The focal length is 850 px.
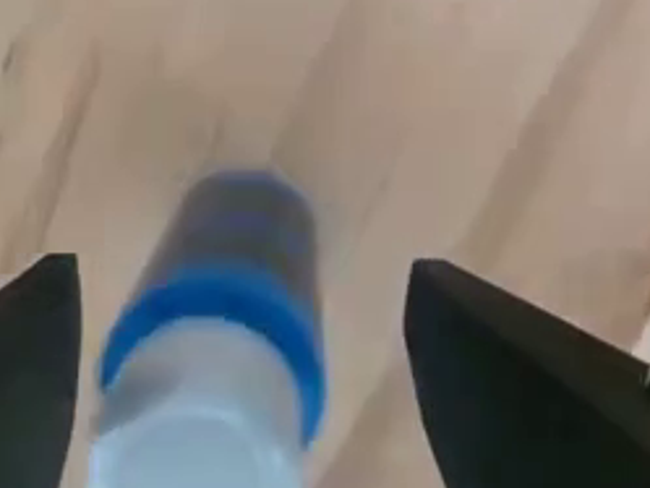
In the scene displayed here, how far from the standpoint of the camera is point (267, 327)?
10.7cm

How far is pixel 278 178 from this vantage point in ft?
0.596

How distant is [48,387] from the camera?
0.283 feet

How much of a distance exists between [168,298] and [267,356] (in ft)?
0.049

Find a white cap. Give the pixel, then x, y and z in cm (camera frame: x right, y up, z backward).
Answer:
[210, 382], at (-1.3, -1.5, -9.1)

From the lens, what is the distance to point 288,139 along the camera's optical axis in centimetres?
18.0

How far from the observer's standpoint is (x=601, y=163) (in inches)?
7.20

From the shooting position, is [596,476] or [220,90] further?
[220,90]

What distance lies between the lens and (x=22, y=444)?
3.06 inches

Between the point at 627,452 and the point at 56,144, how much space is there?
0.142m

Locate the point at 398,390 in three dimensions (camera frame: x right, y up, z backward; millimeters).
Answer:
(15, -33, -197)

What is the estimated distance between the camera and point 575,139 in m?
0.181

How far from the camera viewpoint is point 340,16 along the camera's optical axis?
0.173 meters

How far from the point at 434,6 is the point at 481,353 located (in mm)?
102

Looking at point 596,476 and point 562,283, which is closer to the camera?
point 596,476

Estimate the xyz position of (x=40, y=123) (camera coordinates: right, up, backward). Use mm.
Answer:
(-62, 26, -177)

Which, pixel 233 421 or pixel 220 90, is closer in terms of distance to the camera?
pixel 233 421

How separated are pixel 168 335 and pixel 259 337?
0.038 feet
